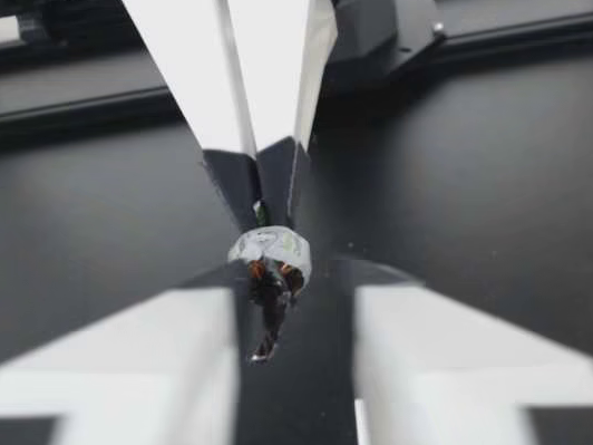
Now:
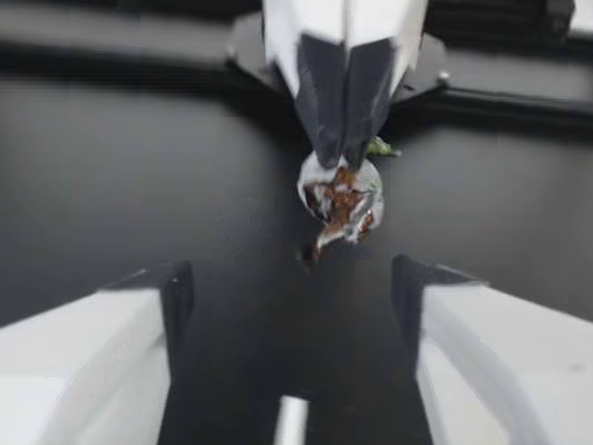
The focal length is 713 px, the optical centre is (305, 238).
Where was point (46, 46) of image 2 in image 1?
[47, 107]
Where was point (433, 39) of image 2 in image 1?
out of view
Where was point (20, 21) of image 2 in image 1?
[21, 90]
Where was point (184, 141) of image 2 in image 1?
[196, 164]
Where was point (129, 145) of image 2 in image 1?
[144, 183]
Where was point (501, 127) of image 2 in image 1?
[511, 62]
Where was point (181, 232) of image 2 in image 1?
[209, 256]
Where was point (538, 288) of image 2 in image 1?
[584, 219]
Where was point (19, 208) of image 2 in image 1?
[52, 272]
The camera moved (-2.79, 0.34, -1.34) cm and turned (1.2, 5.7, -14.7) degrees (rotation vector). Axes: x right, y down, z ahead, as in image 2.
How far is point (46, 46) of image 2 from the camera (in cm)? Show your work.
In image 1: (47, 107)
Lens distortion: small
With the camera's turn undone = (47, 107) rotated by (-1.2, -5.7, 14.7) degrees = (8, 45)
Parallax in x = 8 - 46 = -38 px
Pixels from centre = 8 - 305 = -297 px
Depth = (focal length · move right - pixels from centre · move ahead) / parallax = (713 · (-2.79) - (-297) · (-1.34)) / (-38) = (-1989.27 - 397.98) / (-38) = -2387.25 / (-38) = 62.8 cm
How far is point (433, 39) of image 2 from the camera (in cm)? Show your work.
In image 1: out of view, so can't triangulate
Depth by eye ≈ 68.6 cm
